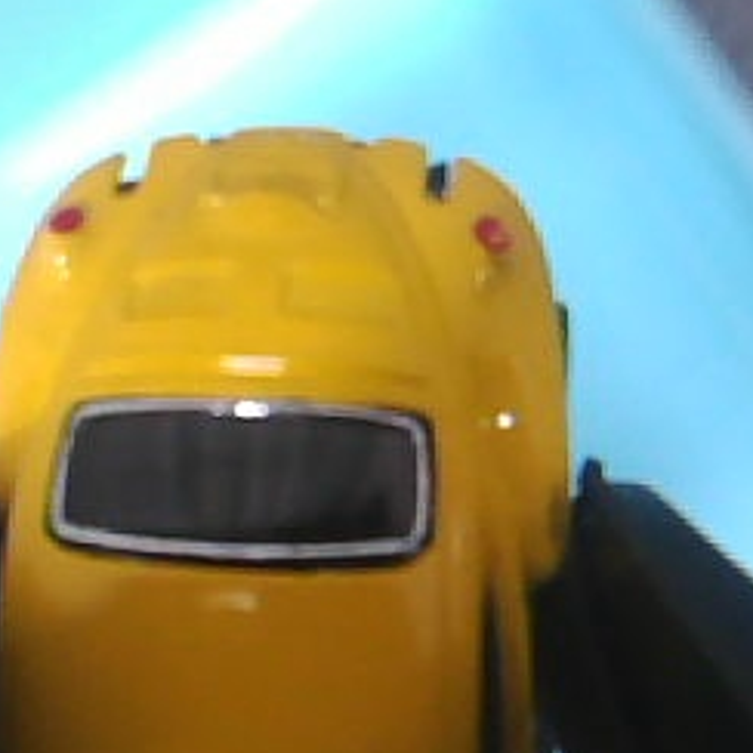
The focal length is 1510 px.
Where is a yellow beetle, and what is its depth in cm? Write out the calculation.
Location: (279, 452)
Opposite edges: (4, 587), (529, 587)
Span in the image = 529 - 4 = 525 px
Physical span ≈ 3.8 cm
Distance = focal length × physical span / span in the image = 1510 × 3.8 / 525 = 10.9 cm
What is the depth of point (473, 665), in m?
0.104
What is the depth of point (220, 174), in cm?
12.0
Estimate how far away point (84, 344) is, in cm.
11.1
